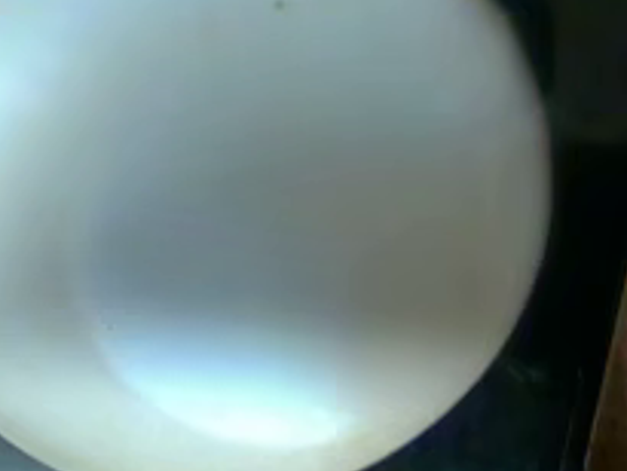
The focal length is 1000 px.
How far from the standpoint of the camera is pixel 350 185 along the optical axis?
0.286ft

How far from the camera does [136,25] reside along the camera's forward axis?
81 millimetres

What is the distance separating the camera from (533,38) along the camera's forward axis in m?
0.088

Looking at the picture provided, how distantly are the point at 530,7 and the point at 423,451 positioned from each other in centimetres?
4.3

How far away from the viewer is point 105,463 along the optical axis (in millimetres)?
93

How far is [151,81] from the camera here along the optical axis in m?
0.082

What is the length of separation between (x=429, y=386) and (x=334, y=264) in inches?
0.59

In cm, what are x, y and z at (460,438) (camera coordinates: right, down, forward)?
(1.4, 2.0, 10.1)

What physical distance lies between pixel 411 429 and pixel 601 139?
1.23 inches

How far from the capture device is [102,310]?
0.288ft

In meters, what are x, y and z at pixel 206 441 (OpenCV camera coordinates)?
(-0.010, 0.019, 0.093)

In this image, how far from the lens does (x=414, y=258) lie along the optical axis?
0.090 metres

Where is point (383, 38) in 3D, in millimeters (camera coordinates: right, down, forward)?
(6, -16, 84)

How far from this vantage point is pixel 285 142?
0.279 feet

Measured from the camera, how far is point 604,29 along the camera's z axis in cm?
9.0

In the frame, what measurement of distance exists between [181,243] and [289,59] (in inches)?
0.72

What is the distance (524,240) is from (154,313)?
0.109 ft
